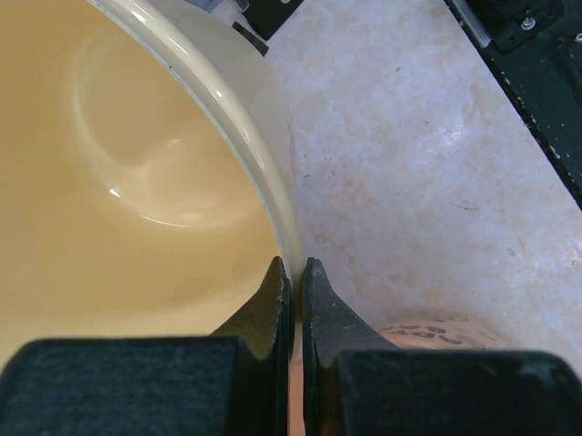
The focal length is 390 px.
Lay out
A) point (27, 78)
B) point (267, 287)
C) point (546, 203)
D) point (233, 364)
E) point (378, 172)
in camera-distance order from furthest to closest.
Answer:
point (378, 172) > point (546, 203) > point (27, 78) > point (267, 287) > point (233, 364)

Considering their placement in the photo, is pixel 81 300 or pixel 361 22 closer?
pixel 81 300

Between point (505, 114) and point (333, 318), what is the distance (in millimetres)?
439

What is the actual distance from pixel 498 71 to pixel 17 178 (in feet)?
1.550

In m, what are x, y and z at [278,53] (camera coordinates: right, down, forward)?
(-0.018, -0.245, 0.583)

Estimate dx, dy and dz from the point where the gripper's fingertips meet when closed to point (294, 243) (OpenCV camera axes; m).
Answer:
(-0.002, -0.011, -0.030)

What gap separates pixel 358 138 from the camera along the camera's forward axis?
516mm

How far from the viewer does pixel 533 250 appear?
0.414m

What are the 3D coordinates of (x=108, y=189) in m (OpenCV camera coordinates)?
(-0.122, -0.019, 0.264)

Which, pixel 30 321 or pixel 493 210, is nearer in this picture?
pixel 30 321

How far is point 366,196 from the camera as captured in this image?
506 millimetres

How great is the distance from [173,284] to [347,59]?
40.5cm

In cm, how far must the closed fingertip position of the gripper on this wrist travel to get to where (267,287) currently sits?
4.0

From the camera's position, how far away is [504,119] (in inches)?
17.10

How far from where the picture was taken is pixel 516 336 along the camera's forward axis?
1.365ft

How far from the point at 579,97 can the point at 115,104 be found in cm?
44.1

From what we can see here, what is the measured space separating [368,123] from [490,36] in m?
0.167

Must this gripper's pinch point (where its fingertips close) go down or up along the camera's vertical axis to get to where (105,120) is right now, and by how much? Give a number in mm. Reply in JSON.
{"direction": "up", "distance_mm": 80}

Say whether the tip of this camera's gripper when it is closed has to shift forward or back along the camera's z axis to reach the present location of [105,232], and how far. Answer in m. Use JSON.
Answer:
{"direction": "forward", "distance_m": 0.114}

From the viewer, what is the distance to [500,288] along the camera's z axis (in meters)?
0.427

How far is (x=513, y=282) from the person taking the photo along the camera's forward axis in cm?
42.1

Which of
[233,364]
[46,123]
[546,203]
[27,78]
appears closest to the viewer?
[233,364]

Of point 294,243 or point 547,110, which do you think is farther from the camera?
point 547,110

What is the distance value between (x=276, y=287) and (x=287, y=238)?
16 mm

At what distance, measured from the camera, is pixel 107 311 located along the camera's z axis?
0.824 feet

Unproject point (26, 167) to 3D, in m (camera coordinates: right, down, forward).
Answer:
(-0.162, -0.031, 0.242)

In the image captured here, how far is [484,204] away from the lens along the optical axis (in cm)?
43.9
